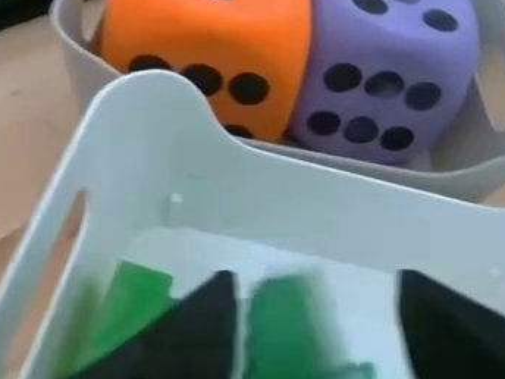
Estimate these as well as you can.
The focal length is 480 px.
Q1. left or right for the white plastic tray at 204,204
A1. left

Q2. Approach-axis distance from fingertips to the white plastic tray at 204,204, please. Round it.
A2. 0.09 m

